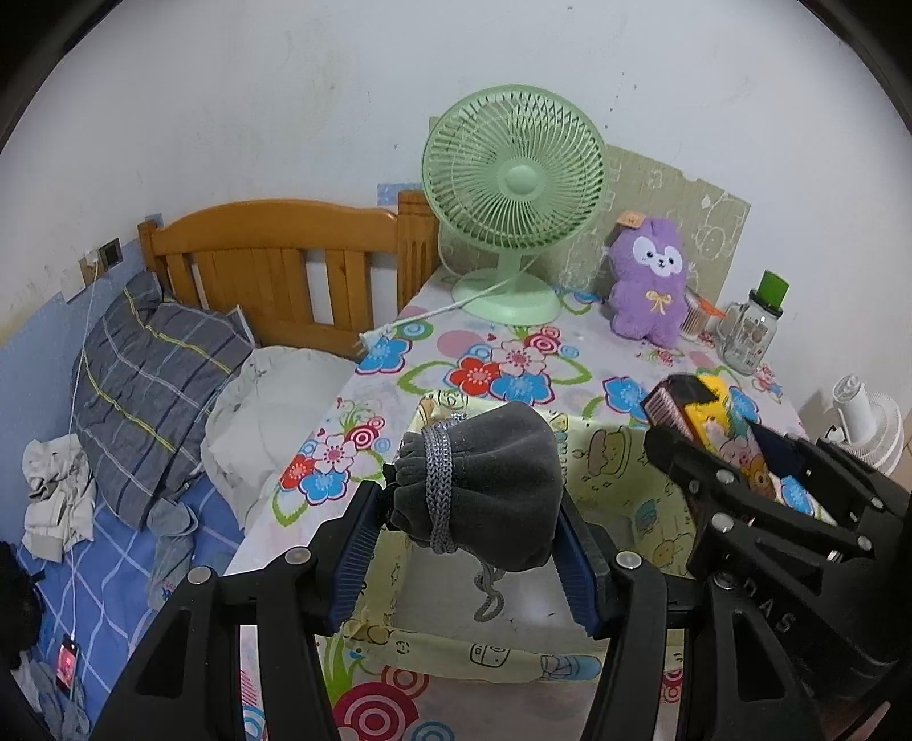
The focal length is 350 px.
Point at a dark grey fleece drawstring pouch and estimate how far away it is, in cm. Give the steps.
Location: (479, 484)
Endpoints: (426, 547), (552, 431)
Size in the image = √((552 - 426)² + (547 - 431)²) = 171 px
True size ≈ 5.3 cm
Depth = focal length · true size / size in the image = 350 · 5.3 / 171 = 10.8 cm
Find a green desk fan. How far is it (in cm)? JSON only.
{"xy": [514, 161], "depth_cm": 30.5}
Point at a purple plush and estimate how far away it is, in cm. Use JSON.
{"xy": [647, 302], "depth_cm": 46.5}
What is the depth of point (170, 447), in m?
0.524
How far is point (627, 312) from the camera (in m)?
0.484
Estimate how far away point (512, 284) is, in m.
0.518
